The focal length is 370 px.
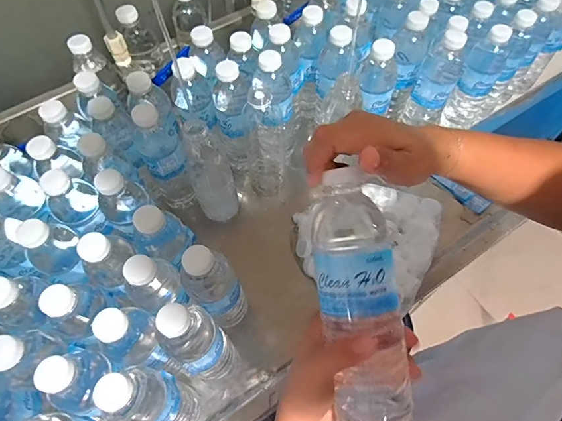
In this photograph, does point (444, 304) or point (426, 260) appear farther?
point (444, 304)

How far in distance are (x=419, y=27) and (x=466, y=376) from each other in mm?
478

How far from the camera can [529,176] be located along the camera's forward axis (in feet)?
1.135

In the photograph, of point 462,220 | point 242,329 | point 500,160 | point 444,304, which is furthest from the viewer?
point 444,304

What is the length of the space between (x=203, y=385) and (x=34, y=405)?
194 millimetres

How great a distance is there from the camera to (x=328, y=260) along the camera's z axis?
0.270m

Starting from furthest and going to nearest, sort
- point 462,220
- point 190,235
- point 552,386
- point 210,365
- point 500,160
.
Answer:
point 462,220 > point 190,235 > point 210,365 > point 500,160 > point 552,386

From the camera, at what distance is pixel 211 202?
571mm

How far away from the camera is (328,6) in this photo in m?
0.639

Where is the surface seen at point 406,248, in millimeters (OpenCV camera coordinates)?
(184, 57, 548)

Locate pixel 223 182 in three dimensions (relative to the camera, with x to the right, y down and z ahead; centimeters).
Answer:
(-8.6, -4.1, 56.2)

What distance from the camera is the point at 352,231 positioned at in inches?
10.98

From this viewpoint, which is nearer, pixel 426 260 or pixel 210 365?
pixel 210 365

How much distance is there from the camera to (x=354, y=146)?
27.0 centimetres

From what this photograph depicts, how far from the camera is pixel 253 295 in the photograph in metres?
0.571

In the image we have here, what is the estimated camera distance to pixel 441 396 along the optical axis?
0.310m

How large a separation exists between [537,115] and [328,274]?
4.773 feet

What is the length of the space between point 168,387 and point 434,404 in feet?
0.850

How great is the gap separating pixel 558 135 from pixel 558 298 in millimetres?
598

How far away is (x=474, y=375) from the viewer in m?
0.294

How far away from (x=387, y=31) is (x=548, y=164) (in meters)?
0.467

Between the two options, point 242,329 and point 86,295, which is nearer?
point 86,295

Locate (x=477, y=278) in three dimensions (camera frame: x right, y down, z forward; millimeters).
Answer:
(745, 259, 1410)
